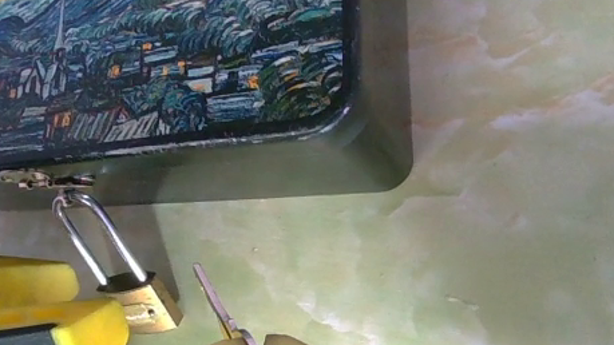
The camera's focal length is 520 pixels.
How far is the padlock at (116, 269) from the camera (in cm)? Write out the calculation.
Actual size: about 7.4 cm
Opposite edges: (57, 195), (166, 331)
Size in the image = sqrt((166 - 57)^2 + (331 - 195)^2) = 174 px
Depth = focal length * actual size / size in the image = 520 * 7.4 / 174 = 22.1 cm
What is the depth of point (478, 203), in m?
0.185
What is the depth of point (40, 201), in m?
0.252
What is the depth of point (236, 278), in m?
0.222
